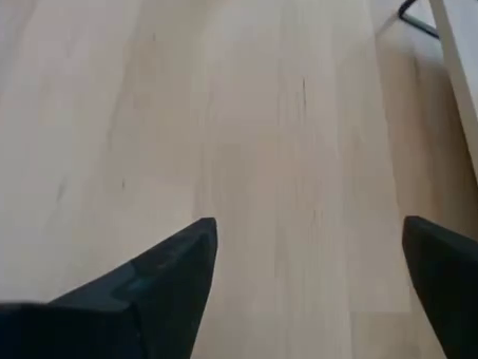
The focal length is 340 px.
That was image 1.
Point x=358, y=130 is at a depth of 0.241 m.
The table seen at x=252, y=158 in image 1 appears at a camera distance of 0.198 m.
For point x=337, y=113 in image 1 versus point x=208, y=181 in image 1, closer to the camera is point x=208, y=181 in image 1.
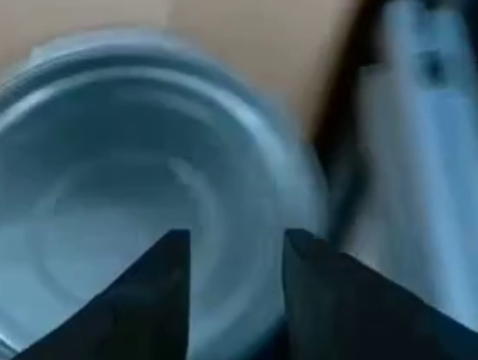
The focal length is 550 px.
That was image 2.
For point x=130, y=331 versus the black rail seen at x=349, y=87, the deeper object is the black rail seen at x=349, y=87.
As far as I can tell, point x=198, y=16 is 0.141 m from the camera.
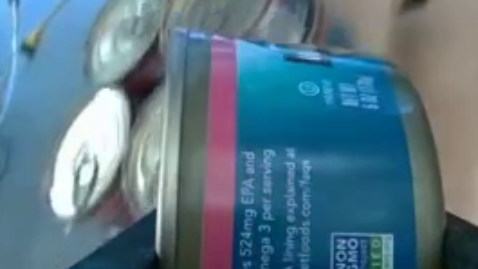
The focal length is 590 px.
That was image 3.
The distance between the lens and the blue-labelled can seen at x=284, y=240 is 0.081 m.
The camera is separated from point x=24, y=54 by 2.946 m.
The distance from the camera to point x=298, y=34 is 0.303 m.
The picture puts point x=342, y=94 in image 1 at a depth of 0.251 m.
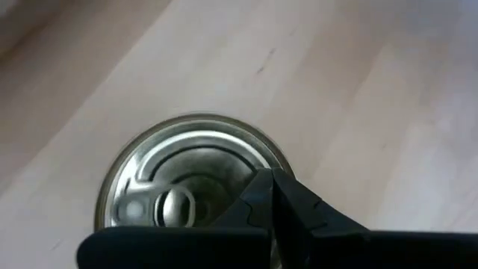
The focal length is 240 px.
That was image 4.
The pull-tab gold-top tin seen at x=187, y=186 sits 0.140 m from the camera.
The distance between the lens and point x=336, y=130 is 0.164 m.
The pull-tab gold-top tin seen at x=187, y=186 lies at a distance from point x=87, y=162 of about 0.058 m.
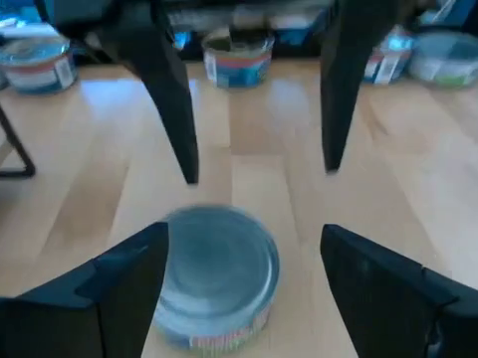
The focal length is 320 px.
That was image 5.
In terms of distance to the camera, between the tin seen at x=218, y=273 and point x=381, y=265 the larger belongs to the tin seen at x=218, y=273.
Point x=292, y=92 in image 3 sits 0.091 m from the camera.
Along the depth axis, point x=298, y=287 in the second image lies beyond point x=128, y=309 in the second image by 0.020 m.
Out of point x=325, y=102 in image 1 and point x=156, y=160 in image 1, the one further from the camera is point x=325, y=102 in image 1.
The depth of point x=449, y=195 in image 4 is 0.172 m.
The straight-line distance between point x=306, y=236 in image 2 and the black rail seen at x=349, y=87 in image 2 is 0.073 m.
